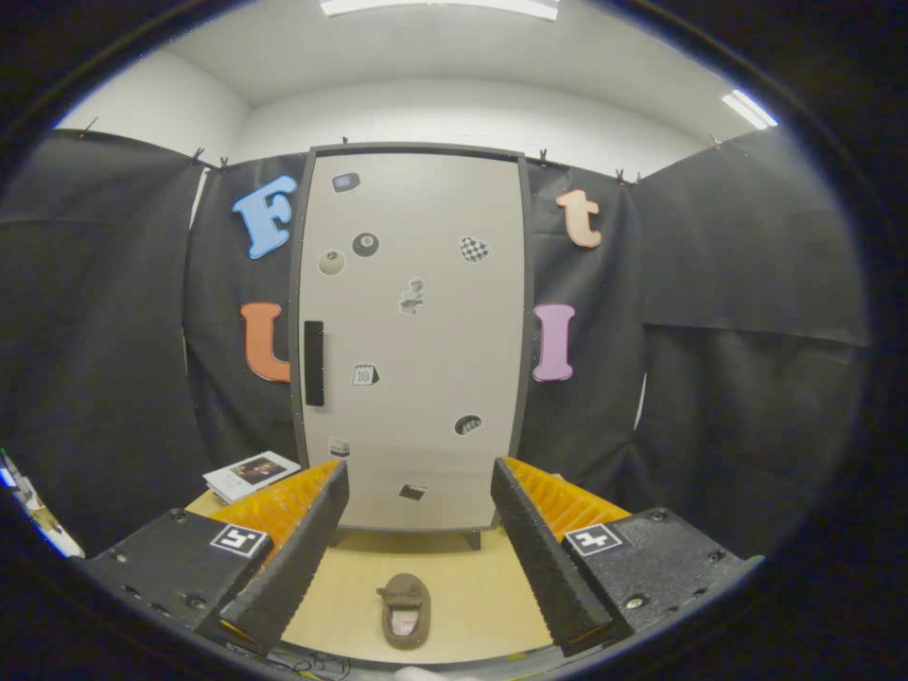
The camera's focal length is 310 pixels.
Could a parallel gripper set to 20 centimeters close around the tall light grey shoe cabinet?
No

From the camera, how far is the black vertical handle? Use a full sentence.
In camera coordinates, the black vertical handle has a depth of 44.2 centimeters.

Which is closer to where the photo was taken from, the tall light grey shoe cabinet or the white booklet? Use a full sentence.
In the depth comparison of the tall light grey shoe cabinet and the white booklet, the closer one is the tall light grey shoe cabinet.

